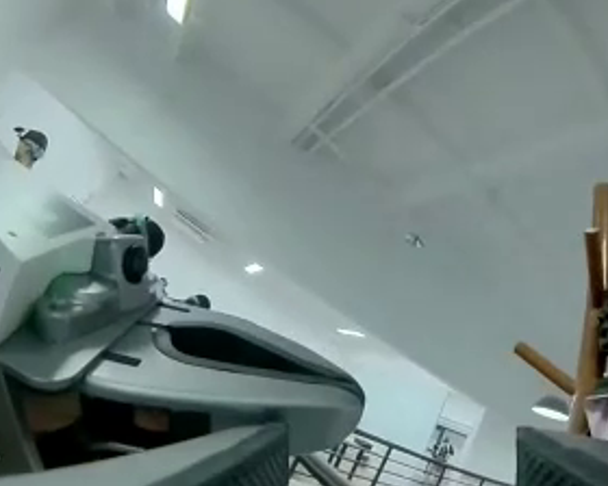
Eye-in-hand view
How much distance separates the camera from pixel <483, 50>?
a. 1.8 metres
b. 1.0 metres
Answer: a.
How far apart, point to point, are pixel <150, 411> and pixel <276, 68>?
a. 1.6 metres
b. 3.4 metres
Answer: b.
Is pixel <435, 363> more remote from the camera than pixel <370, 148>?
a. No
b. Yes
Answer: b.
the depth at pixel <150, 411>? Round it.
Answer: 0.1 metres
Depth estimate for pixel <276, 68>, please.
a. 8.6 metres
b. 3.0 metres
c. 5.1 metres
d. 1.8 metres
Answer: b.
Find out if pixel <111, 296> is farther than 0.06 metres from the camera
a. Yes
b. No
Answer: a.
